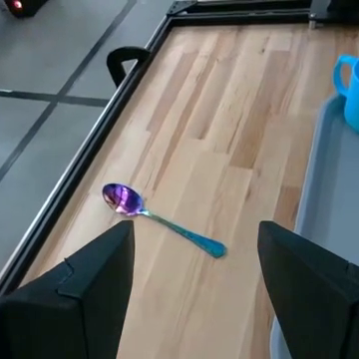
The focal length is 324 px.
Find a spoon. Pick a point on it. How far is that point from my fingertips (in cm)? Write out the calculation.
Where the fingertips would meet: at (201, 238), depth ≈ 11.0 cm
Spoon: at (159, 221), depth ≈ 46.7 cm
Ahead = object depth − fingertip depth = 46.7 − 11.0 = 35.7 cm
Right of the fingertips ≈ -2.7 cm
Down from the fingertips ≈ 3.8 cm
Distance = √(ahead² + right² + down²) = √(35.7² + (-2.7)² + 3.8²) = 36.0 cm
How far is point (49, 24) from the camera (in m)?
2.894
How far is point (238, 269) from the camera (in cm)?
40.2
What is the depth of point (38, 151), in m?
1.934
